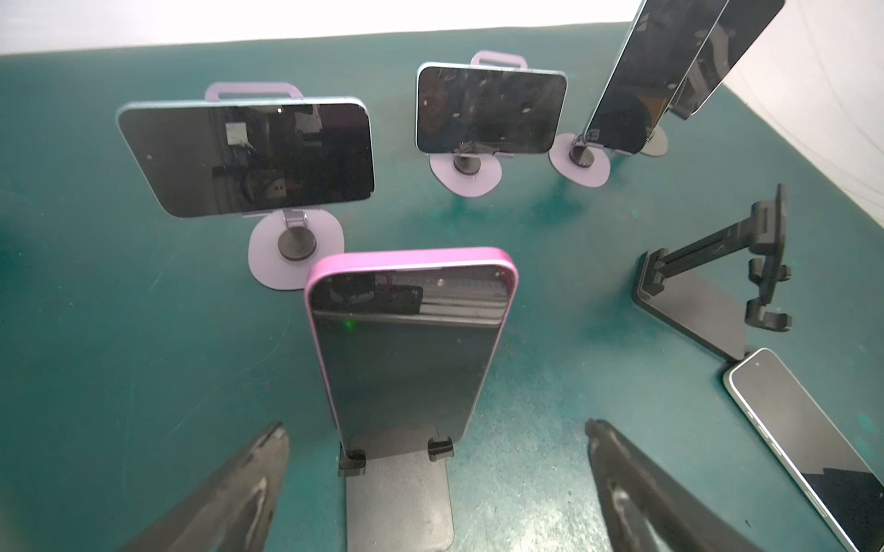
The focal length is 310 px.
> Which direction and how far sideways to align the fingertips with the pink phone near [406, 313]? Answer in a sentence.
Relative to the jaws, the side-to-side position of the pink phone is 9 mm left.
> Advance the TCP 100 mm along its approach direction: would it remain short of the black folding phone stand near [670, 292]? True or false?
True.
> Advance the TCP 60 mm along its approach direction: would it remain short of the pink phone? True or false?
False.
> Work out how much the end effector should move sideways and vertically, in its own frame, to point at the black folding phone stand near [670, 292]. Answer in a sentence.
To line the gripper up with the black folding phone stand near [670, 292] in its own frame, it should move 252 mm right and 85 mm down.
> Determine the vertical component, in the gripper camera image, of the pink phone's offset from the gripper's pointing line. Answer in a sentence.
The vertical component of the pink phone's offset from the gripper axis, in the wrist image, is 25 mm up.
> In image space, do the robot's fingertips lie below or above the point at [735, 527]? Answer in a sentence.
In the photo, the robot's fingertips are above the point at [735, 527].
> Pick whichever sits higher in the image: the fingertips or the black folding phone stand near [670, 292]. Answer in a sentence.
The black folding phone stand near [670, 292] is higher in the image.
